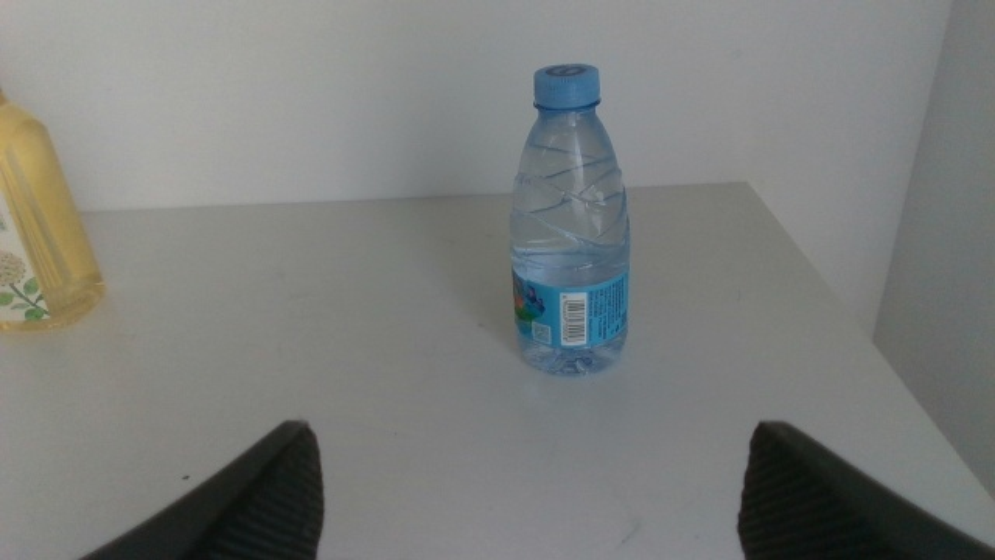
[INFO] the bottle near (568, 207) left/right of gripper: right
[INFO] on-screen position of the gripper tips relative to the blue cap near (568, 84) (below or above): below
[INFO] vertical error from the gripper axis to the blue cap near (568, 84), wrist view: up by 4.3 cm
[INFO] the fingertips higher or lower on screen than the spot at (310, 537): higher
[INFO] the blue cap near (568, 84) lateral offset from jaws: right by 2.5 cm
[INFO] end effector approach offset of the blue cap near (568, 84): 23.3 cm
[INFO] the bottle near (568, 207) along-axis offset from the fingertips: 24.2 cm
